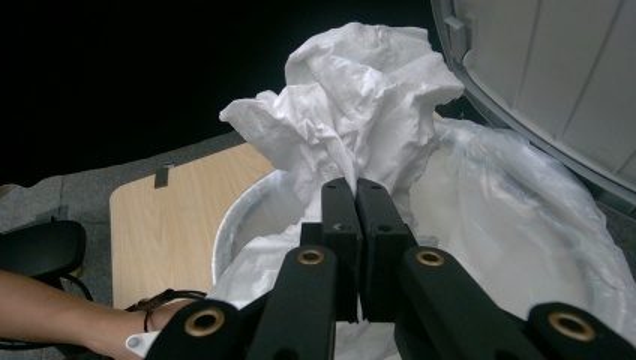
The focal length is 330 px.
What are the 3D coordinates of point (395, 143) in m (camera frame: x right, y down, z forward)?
(0.031, -0.015, 0.131)

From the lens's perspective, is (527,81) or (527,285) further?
(527,285)

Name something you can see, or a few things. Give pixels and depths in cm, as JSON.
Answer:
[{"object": "paper", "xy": [360, 96], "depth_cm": 12.6}, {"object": "liner", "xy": [488, 209], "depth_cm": 22.8}]

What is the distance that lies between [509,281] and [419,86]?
0.600 ft

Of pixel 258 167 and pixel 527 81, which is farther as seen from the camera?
pixel 258 167

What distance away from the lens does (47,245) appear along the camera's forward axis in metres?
0.439

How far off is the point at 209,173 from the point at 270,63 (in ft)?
2.056

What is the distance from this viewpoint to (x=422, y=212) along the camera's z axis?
288 millimetres

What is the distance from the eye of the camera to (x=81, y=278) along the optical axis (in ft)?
3.844

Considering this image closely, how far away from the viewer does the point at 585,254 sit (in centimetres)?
17.7

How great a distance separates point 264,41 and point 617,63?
985mm

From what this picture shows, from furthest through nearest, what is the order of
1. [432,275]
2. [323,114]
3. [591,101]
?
1. [591,101]
2. [323,114]
3. [432,275]

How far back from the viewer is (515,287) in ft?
0.760

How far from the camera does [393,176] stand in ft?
0.435

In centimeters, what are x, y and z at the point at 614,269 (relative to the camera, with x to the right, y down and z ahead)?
(15.1, 4.6, 16.5)

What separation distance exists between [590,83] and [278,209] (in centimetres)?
18.5

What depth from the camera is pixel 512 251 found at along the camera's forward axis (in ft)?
0.747

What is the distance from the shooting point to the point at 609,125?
0.157m
